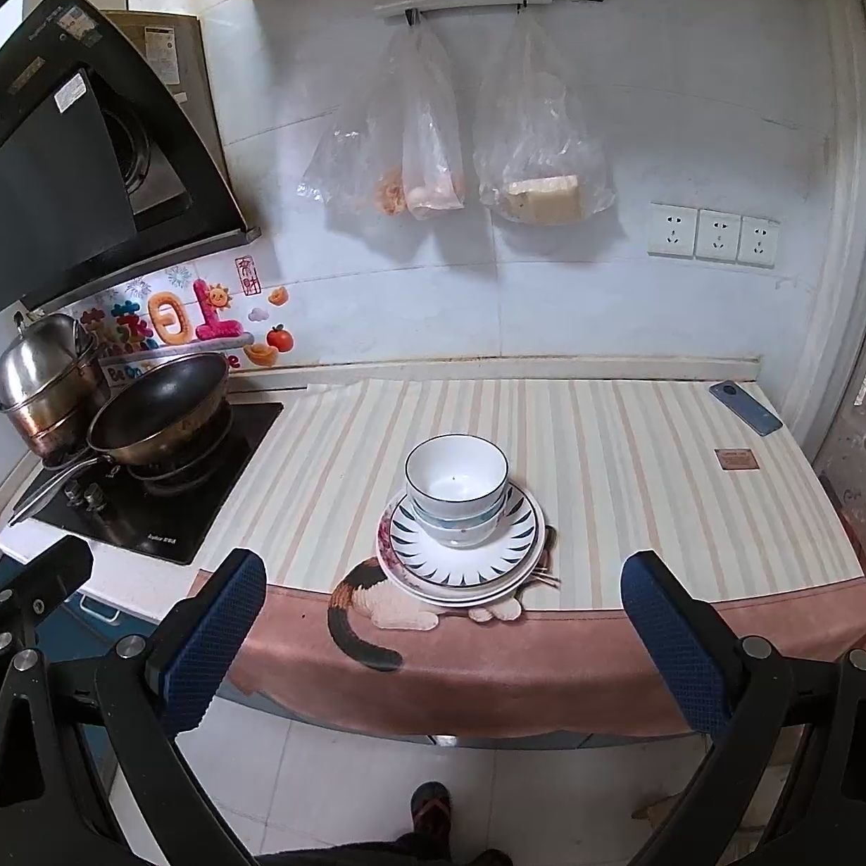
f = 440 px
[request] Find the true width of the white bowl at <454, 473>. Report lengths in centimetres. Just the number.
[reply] 11.4
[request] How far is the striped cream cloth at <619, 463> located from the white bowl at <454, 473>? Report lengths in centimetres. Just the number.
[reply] 27.5
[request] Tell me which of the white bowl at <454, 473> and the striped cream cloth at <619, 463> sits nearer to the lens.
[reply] white bowl
